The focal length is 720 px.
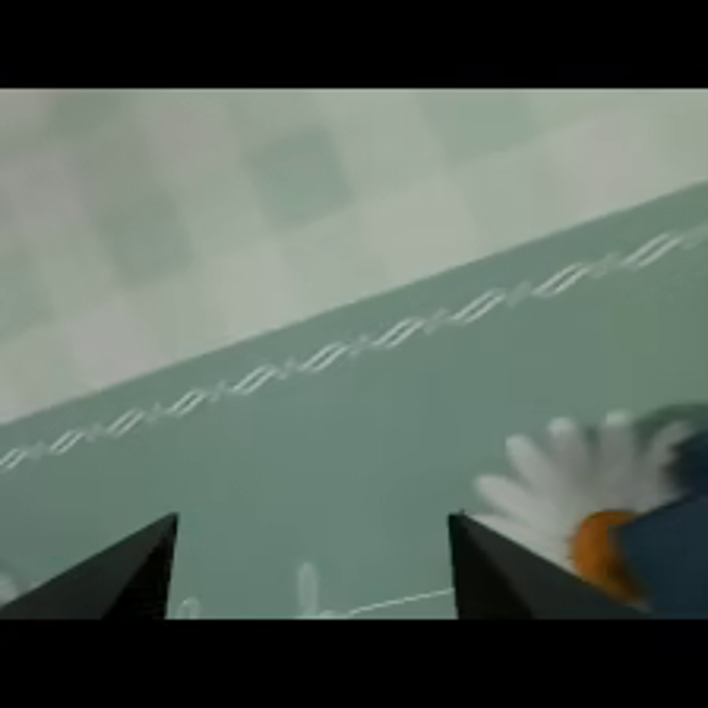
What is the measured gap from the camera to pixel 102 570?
154mm

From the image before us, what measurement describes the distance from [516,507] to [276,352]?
0.128 m

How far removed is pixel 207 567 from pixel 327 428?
96 millimetres

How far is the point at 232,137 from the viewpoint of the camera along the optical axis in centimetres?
32.9

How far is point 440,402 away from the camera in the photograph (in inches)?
12.56

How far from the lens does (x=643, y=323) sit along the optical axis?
29.3 cm

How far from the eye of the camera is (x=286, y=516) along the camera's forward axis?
347mm

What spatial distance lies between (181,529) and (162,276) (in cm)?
12.5

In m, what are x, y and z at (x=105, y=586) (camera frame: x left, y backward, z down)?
(0.040, -0.145, 0.039)

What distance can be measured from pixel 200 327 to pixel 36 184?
0.108 meters

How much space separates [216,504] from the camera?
0.355 m

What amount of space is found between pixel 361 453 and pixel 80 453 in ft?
0.481

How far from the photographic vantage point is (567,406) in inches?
12.01

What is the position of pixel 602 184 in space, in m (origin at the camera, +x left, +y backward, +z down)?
(-0.119, -0.292, -0.084)

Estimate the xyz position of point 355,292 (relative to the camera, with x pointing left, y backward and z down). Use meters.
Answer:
(-0.022, -0.324, -0.045)

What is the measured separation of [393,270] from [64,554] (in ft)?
0.742

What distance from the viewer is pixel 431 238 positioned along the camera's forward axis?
31.3 centimetres

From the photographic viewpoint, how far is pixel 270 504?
348 millimetres
